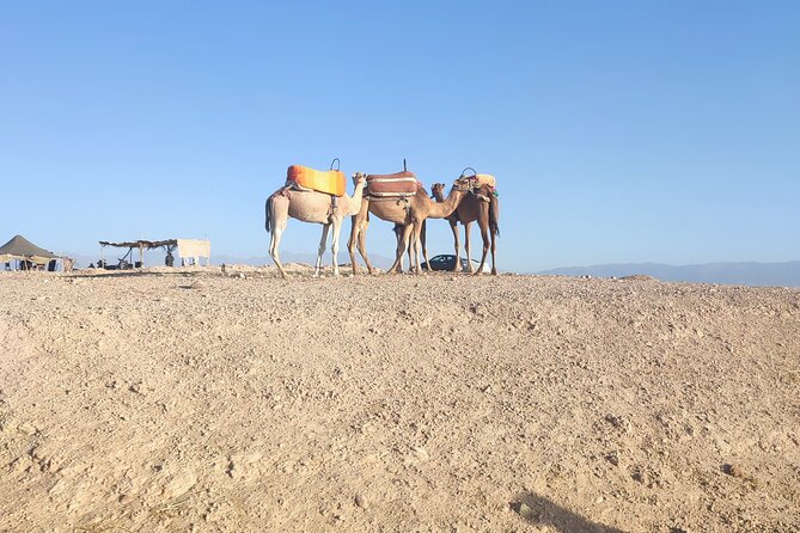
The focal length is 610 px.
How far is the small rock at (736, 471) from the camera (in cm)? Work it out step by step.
Edges: (722, 467), (746, 476)
True size ≈ 27.1 cm
Size in the image = √((746 − 722)² + (476 − 467)²) = 26 px
Distance from the camera = focal length × true size ÷ size in the image = 610 × 27.1 ÷ 26 = 635.8 cm
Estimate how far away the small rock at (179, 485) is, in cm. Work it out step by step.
Edges: (162, 494), (196, 476)
True size ≈ 35.3 cm
Size in the image = √((196 − 162)² + (494 − 476)²) = 38 px
Distance from the camera = focal length × true size ÷ size in the image = 610 × 35.3 ÷ 38 = 566.7 cm
